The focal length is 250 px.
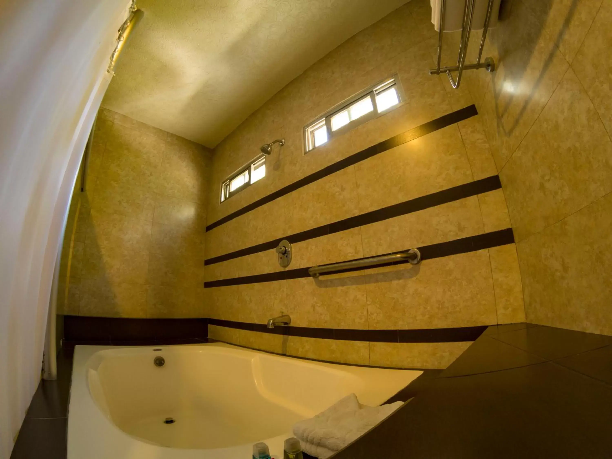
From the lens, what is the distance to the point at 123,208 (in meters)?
2.37

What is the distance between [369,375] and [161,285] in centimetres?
219

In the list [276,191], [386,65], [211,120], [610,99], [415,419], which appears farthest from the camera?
[211,120]

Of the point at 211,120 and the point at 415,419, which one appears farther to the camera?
the point at 211,120

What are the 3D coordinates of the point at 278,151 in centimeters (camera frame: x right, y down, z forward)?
(-23, -67, 213)

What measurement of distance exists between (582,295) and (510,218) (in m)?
0.48

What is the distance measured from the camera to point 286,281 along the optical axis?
5.91 feet

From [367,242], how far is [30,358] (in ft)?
4.52

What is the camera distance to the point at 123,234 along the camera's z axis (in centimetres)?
233

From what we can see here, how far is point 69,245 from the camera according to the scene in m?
2.03

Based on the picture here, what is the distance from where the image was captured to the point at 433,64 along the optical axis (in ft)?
4.68

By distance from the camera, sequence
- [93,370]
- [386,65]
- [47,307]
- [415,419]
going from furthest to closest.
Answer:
[386,65] > [93,370] > [47,307] > [415,419]

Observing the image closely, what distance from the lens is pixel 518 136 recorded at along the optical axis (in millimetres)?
913

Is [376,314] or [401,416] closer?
[401,416]

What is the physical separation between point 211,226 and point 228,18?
6.17 feet

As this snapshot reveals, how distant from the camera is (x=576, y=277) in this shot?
0.72 m

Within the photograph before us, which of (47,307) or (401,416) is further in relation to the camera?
(47,307)

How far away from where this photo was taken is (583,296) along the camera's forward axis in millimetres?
692

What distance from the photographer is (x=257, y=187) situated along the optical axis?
2.25 meters

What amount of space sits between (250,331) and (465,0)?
2260 mm

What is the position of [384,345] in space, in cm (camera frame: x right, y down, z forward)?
(41, 60, 128)

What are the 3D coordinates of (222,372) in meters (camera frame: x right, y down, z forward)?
(-0.59, 1.01, 1.73)

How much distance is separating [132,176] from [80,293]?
3.78ft
